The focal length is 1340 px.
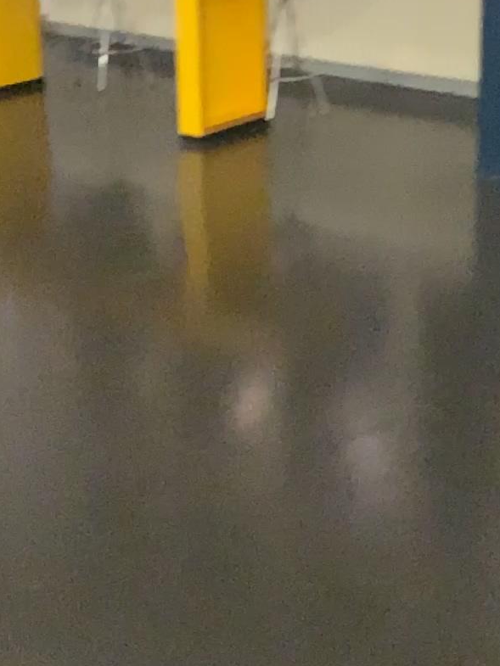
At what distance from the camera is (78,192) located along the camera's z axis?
192 inches

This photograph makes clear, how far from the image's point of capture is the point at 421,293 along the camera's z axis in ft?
12.7

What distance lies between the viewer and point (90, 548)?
108 inches

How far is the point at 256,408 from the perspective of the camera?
326 cm

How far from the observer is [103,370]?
3488 mm

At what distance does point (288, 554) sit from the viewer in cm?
268

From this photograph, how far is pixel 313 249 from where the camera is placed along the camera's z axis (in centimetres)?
424

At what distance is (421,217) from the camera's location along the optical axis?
4484mm
